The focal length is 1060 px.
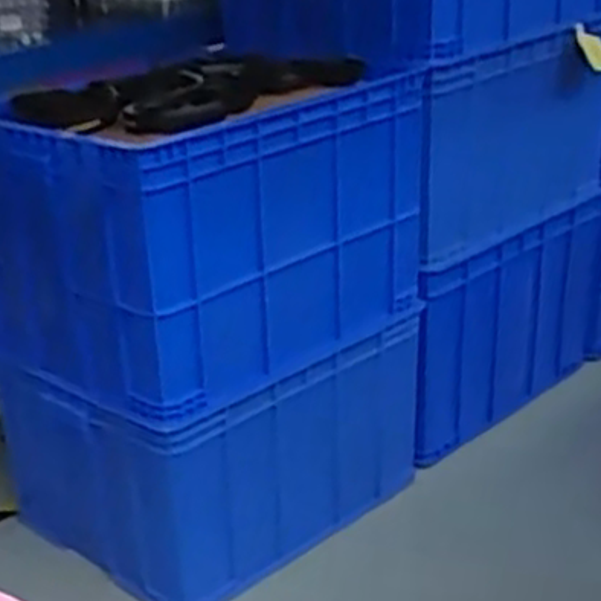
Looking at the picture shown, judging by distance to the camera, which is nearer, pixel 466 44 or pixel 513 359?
pixel 466 44

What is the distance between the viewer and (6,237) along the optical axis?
4.882ft

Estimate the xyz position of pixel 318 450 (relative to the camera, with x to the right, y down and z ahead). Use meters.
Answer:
(0.026, 0.226, 1.595)

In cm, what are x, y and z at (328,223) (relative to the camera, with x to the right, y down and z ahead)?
(3.6, -10.3, 147.5)

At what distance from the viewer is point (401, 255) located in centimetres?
160.9

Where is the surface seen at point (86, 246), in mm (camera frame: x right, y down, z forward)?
(-272, -69, 1338)

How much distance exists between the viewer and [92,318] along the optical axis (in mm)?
1373

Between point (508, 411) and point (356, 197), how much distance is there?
0.646 meters

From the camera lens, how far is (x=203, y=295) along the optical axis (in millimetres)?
1367

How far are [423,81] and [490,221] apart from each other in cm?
30.8

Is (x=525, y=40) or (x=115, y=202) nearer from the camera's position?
(x=115, y=202)

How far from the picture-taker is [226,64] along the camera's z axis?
5.288ft

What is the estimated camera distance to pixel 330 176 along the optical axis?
4.824 ft

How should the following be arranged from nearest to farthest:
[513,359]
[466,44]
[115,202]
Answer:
[115,202]
[466,44]
[513,359]

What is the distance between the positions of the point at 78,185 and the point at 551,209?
35.12 inches

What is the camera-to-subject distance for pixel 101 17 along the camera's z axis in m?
1.935

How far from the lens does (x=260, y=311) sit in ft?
4.737

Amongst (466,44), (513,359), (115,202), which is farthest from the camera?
(513,359)

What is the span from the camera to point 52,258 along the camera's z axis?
1.399 metres

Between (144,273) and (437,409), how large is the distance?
2.271 feet

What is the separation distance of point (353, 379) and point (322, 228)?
0.270 m

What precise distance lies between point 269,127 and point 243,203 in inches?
3.95
